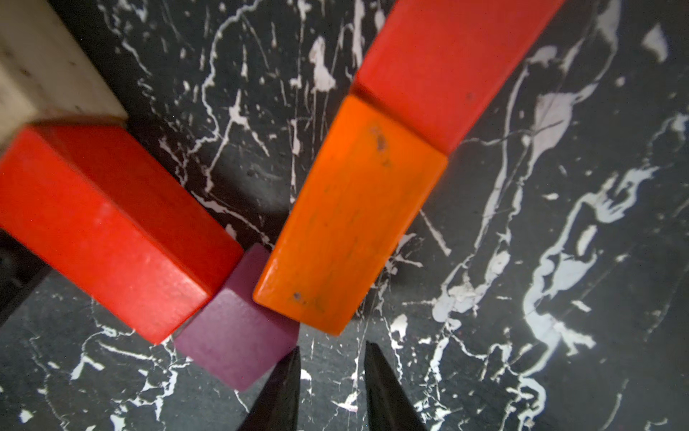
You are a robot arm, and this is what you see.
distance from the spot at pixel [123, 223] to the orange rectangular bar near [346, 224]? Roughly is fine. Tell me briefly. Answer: Around 6 centimetres.
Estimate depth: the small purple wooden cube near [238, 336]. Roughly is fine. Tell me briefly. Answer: About 7 centimetres from the camera.
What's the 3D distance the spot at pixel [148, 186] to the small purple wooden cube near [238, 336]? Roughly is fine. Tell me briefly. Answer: Estimated: 5 centimetres.
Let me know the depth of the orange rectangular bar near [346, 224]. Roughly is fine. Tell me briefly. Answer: 6 centimetres or so.
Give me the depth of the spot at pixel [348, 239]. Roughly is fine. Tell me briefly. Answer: About 7 centimetres from the camera.
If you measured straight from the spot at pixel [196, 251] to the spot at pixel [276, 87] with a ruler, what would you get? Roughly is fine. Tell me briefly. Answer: approx 6 centimetres
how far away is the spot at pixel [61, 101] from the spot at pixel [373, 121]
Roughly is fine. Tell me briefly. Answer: About 8 centimetres, straight-line.
